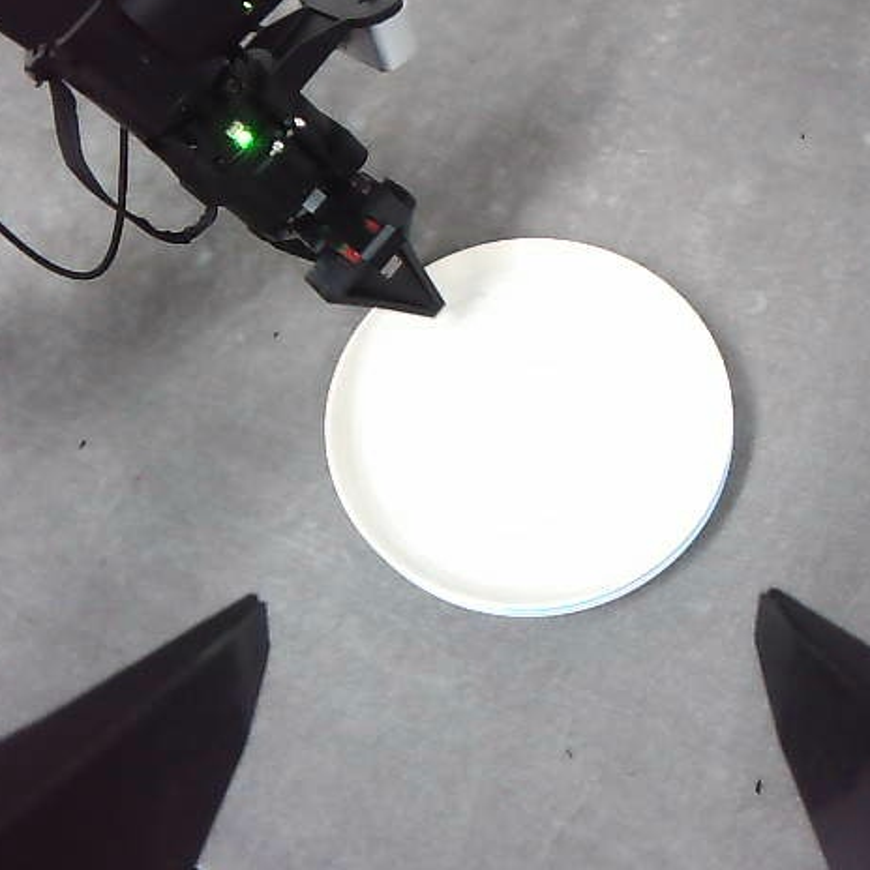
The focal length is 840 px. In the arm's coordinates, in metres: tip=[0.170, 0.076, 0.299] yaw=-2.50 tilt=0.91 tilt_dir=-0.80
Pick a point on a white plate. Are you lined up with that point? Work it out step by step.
White plate: pixel (527, 443)
Spot straight below the gripper: (615, 817)
Offset right in the image: about -0.035 m
Offset up in the image: about 0.176 m
Image right, in the arm's axes = (cos(yaw), sin(yaw)) = (cos(-2.50), sin(-2.50)) = (-0.801, -0.598)
Image up, in the arm's axes = (-sin(yaw), cos(yaw)) = (0.598, -0.801)
Move = offset right * image right + offset up * image up = -0.035 * (-0.801, -0.598) + 0.176 * (0.598, -0.801) = (0.133, -0.120) m
Goal = tip + move = (0.170, 0.076) + (0.133, -0.120) = (0.303, -0.044) m
Distance to move = sqrt(0.133^2 + (-0.120)^2) = 0.179 m
Lined up (within 0.02 m)? 0.179 >= 0.02, so no
